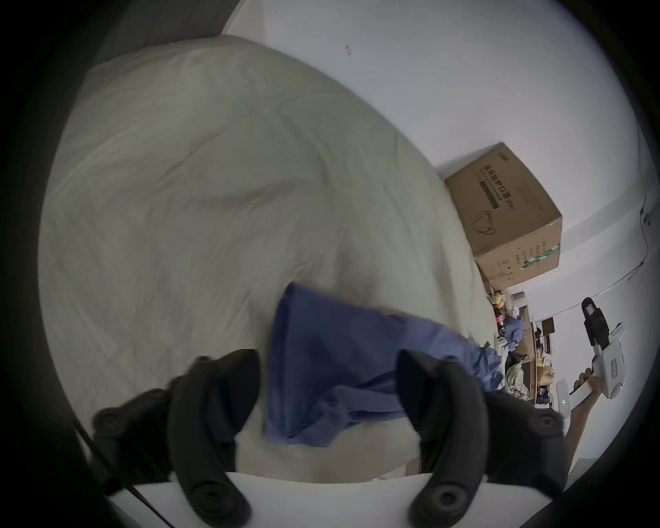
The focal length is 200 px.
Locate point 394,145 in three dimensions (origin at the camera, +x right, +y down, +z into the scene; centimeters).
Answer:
(22.5, -42.2, 58.1)

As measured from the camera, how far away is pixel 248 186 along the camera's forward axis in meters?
0.181

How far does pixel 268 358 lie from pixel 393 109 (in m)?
1.106

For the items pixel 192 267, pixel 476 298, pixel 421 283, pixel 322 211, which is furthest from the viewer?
pixel 476 298

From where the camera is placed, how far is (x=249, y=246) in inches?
6.31

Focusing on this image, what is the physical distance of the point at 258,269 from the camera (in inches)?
6.19

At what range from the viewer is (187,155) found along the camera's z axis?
147 mm

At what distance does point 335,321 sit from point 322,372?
0.048 m

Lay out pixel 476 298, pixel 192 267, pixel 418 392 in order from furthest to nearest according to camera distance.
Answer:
pixel 476 298 → pixel 192 267 → pixel 418 392

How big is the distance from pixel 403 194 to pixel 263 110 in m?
0.345

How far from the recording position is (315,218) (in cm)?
21.8

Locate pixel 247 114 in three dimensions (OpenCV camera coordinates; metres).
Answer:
(-0.126, -0.228, 0.220)

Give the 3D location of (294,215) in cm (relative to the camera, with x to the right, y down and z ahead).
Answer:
(-3.9, -5.3, 20.2)

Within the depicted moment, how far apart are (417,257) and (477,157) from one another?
1094mm

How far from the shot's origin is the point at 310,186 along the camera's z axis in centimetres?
23.4

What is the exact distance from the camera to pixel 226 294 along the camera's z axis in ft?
0.441

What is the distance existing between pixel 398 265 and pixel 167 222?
0.293m

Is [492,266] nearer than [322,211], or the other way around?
[322,211]

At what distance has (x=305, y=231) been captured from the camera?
20.3 centimetres

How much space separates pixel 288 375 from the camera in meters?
0.136

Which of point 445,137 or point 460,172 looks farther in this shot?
point 460,172

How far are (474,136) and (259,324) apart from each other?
1.298m

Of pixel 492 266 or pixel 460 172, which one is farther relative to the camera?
pixel 460 172
